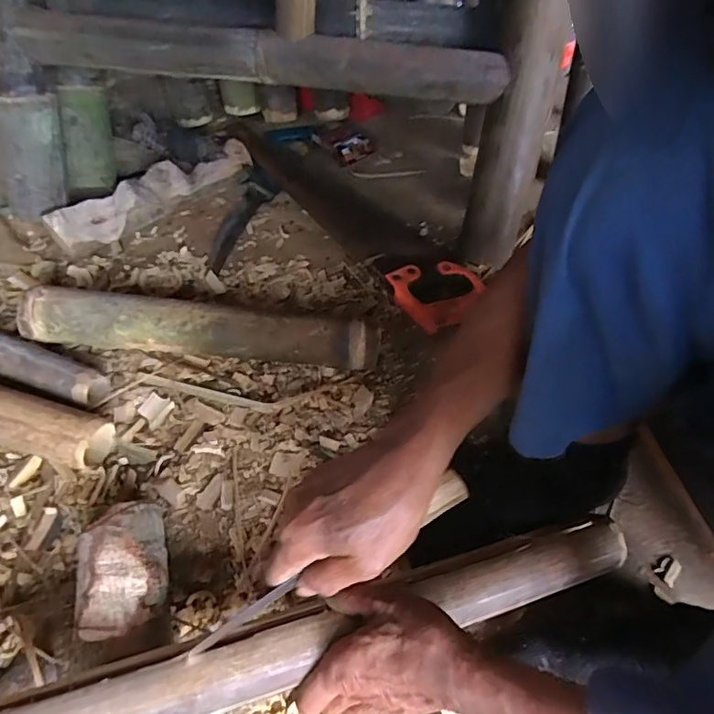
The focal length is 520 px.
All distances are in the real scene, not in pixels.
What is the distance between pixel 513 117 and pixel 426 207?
0.690 ft

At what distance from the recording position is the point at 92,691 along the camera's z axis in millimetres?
367

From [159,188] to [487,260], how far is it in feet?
1.571

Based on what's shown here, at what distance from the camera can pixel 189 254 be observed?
29.02 inches

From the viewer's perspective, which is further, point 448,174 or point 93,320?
point 448,174

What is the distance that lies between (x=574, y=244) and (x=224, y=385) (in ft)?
1.536

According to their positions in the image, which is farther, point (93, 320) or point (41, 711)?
point (93, 320)

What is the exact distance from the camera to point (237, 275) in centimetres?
72.6

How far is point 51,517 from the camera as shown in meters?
0.516

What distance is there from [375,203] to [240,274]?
0.255 m

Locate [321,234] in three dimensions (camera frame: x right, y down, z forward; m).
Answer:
(-0.052, -0.182, 0.779)

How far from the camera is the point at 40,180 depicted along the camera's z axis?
0.691m

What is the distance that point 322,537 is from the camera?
0.333m

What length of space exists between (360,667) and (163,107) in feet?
3.133

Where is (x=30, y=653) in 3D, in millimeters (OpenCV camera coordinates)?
(-282, 256, 453)

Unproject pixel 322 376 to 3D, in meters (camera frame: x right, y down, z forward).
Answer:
(-0.042, 0.024, 0.641)

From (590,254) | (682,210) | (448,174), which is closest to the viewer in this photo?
(682,210)

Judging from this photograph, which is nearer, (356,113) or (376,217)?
(376,217)

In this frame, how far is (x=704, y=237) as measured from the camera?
0.689 feet

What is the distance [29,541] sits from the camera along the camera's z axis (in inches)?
19.68

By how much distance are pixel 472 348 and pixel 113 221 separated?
1.918 ft

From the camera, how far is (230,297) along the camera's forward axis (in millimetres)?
694

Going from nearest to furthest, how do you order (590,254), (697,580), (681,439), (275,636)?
(590,254) < (275,636) < (681,439) < (697,580)
